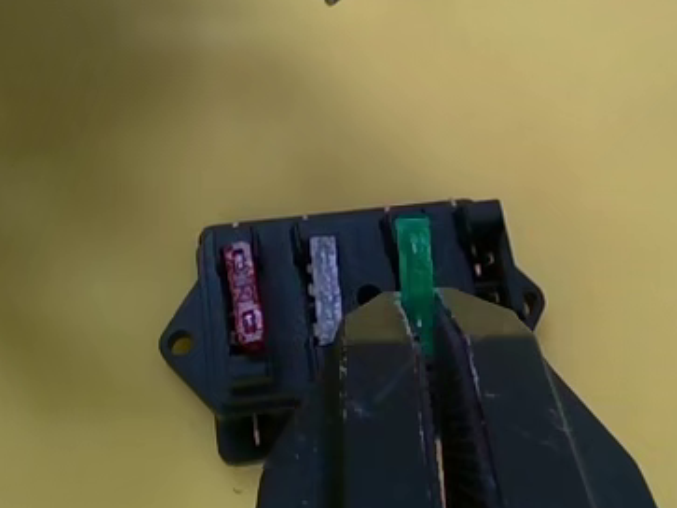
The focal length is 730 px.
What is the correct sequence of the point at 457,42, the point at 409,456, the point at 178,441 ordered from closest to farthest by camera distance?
the point at 409,456
the point at 178,441
the point at 457,42

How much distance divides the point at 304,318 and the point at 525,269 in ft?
0.165

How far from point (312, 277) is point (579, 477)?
0.319ft

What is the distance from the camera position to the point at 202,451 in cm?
14.7

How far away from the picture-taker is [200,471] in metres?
0.146

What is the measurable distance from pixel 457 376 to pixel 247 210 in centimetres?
9.7

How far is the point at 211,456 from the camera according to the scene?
0.482 ft

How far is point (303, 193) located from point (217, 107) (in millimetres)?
29

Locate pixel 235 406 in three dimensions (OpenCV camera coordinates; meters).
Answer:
(-0.020, 0.030, 0.147)

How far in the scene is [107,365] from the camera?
151mm

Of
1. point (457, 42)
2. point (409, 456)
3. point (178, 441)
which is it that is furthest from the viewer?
point (457, 42)

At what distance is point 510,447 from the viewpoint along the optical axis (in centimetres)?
6.6

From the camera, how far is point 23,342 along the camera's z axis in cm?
15.1

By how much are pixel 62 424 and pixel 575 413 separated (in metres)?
0.110

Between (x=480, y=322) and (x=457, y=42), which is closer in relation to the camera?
(x=480, y=322)

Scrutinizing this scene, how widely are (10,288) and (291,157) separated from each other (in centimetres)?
6.6

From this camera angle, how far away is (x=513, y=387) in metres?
0.072

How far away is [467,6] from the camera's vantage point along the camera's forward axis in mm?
188

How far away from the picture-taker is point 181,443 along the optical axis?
147 mm

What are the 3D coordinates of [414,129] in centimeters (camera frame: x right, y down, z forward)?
(1.8, -2.9, 17.5)

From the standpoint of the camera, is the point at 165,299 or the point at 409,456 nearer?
the point at 409,456

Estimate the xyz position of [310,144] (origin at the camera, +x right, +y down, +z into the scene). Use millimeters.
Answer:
(-6, -25, 172)
